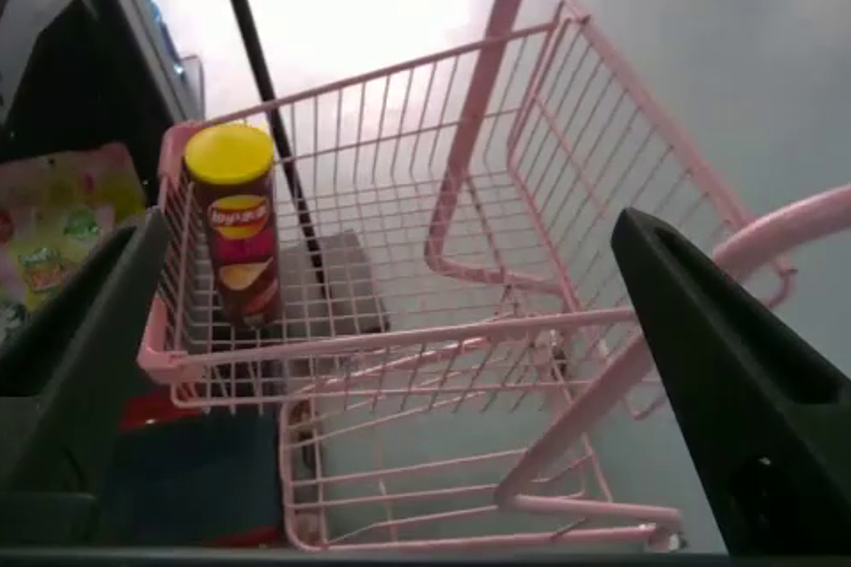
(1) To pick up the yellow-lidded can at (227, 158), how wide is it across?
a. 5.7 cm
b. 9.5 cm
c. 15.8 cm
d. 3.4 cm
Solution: a
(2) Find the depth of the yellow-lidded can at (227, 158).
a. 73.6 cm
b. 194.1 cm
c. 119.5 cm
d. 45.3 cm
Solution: d
